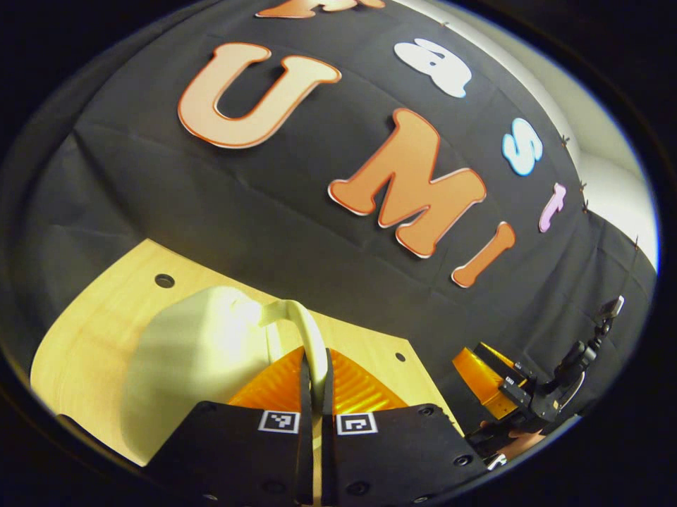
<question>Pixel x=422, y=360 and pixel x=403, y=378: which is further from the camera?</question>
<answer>pixel x=422, y=360</answer>
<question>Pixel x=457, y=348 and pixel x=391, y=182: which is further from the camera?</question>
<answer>pixel x=457, y=348</answer>
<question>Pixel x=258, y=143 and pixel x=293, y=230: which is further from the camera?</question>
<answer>pixel x=293, y=230</answer>
